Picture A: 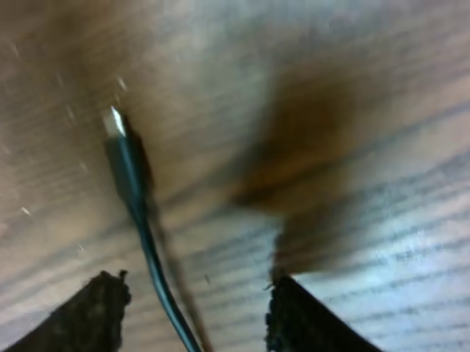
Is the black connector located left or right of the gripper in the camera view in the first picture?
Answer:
left
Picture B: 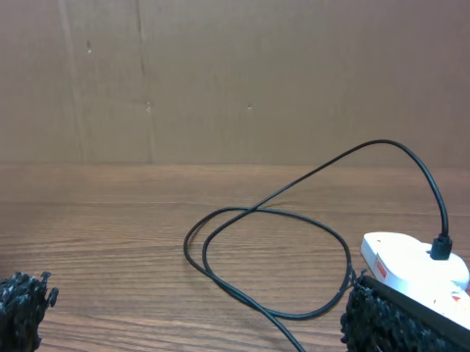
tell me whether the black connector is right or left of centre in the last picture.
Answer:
right
